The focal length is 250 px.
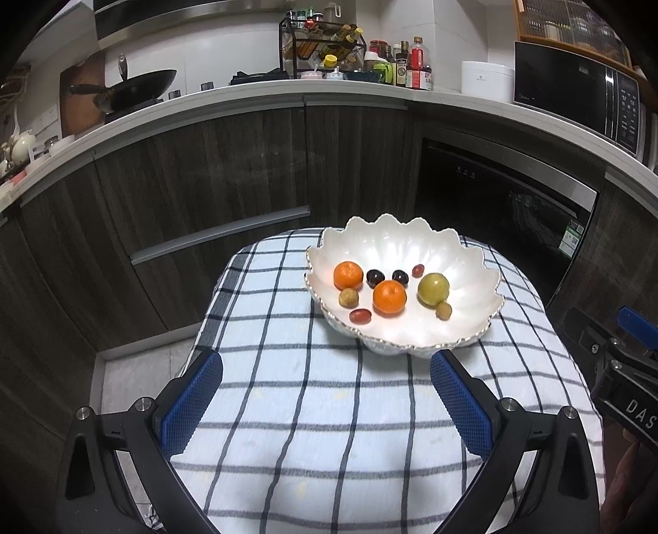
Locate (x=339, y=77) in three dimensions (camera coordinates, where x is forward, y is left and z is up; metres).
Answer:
(0.721, -0.050, 0.760)

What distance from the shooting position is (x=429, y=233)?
0.422 metres

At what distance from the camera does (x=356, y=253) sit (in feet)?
1.400

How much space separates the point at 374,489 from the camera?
0.172 metres

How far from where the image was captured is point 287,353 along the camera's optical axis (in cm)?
30.2

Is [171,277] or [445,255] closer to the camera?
[445,255]

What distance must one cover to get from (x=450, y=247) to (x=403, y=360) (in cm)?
22.4

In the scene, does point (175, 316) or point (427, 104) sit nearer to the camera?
point (427, 104)

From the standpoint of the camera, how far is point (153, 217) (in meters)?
0.567

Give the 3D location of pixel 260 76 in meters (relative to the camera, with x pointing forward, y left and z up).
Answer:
(0.629, 0.221, 0.691)

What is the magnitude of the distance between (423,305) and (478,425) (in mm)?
307

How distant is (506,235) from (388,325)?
1.661 ft

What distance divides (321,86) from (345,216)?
0.444 metres

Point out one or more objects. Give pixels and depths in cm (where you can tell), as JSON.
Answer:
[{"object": "blue-and-white checked cloth", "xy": [321, 411], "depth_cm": 24.4}, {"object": "wok", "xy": [136, 86]}, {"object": "white scalloped bowl", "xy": [465, 263], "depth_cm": 37.6}, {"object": "white counter", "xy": [247, 95], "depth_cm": 47.2}, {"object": "green round fruit", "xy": [433, 288], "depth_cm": 33.2}, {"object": "spice rack", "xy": [323, 49]}]

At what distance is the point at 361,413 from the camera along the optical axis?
0.241m

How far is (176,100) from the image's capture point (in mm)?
400

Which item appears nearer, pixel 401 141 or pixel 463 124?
pixel 463 124

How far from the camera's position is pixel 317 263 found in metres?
0.367
